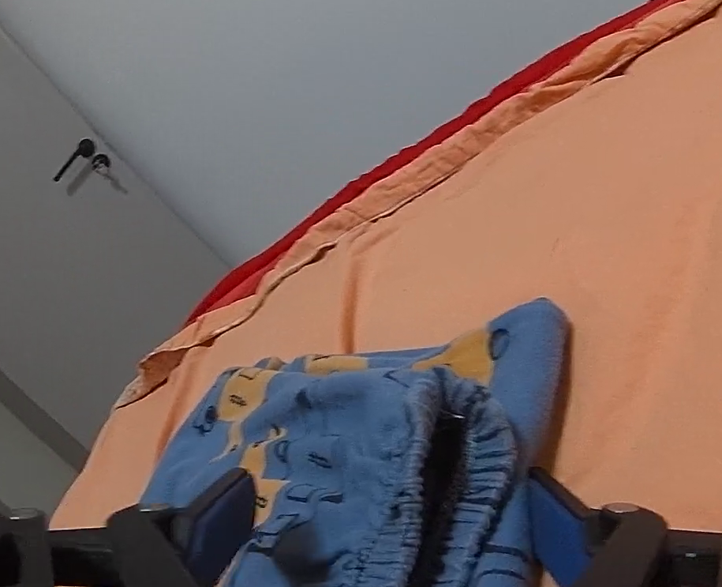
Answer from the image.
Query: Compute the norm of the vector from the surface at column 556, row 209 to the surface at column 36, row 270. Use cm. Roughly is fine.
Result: They're about 171 cm apart.
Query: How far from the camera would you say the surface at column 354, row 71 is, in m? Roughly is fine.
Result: Roughly 1.33 m from the viewpoint.
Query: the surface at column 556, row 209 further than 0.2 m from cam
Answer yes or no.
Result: yes
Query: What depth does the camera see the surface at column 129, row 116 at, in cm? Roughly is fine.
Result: The depth is 153 cm.
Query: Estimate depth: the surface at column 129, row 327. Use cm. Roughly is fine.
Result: 168 cm from the camera.
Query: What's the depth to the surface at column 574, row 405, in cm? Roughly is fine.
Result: Depth: 17 cm.
